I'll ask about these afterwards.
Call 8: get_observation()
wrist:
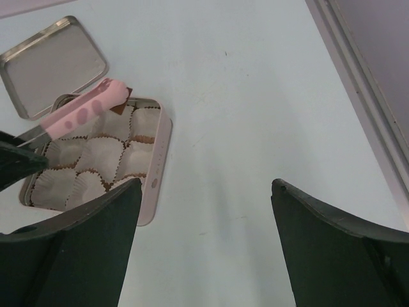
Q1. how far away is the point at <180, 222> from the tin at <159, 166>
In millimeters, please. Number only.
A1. 87

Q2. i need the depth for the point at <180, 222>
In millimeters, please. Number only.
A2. 361

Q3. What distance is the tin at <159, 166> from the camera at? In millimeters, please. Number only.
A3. 375

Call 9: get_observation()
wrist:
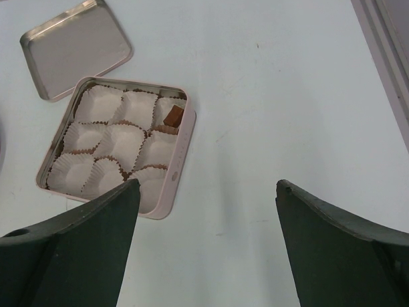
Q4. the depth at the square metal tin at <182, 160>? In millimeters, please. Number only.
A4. 370

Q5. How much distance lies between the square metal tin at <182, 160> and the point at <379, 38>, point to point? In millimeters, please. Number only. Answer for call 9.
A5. 368

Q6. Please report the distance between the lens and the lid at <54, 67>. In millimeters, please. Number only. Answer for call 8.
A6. 490

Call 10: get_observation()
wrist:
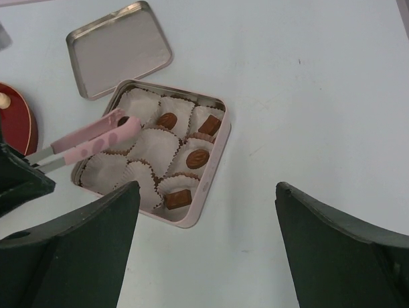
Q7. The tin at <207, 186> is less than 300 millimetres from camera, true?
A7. No

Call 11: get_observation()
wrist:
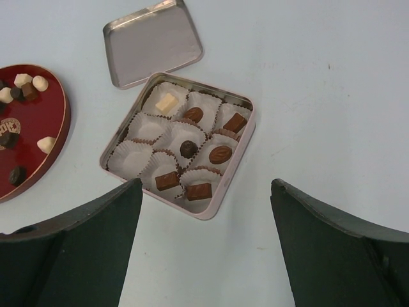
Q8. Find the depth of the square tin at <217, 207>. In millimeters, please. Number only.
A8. 349

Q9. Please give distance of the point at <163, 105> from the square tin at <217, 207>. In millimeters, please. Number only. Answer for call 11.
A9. 189

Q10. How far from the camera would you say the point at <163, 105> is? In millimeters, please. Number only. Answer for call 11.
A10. 414

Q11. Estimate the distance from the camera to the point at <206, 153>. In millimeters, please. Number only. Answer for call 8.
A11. 391

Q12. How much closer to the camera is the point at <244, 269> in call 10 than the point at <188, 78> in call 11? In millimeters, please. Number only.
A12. 63

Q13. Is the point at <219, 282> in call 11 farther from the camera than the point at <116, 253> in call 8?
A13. Yes

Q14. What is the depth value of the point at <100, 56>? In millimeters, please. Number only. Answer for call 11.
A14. 517

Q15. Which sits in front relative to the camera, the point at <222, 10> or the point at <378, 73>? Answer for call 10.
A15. point at <378, 73>

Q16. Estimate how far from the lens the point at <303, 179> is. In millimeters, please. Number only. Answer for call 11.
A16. 353

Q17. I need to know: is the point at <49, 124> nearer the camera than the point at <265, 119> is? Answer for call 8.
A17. Yes

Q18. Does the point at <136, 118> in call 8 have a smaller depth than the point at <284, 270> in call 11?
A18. No

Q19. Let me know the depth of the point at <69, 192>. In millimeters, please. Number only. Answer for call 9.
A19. 381

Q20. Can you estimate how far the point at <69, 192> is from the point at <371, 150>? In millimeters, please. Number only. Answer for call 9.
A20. 430

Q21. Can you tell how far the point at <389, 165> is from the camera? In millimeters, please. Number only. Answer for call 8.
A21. 361

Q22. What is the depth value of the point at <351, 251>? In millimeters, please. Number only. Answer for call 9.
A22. 69

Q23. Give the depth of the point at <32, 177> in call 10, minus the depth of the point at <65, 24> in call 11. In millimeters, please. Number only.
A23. -347

